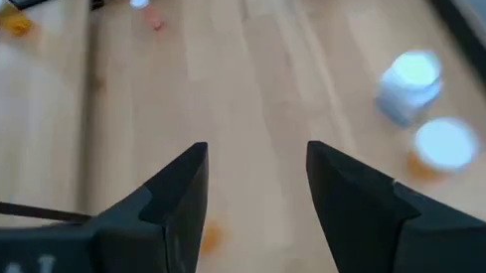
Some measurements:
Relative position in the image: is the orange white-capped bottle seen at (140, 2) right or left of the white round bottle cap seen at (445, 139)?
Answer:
Left.
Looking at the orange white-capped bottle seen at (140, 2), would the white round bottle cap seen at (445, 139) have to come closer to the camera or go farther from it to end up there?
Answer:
Farther.
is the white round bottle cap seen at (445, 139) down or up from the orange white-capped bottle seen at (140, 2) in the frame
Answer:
Down.
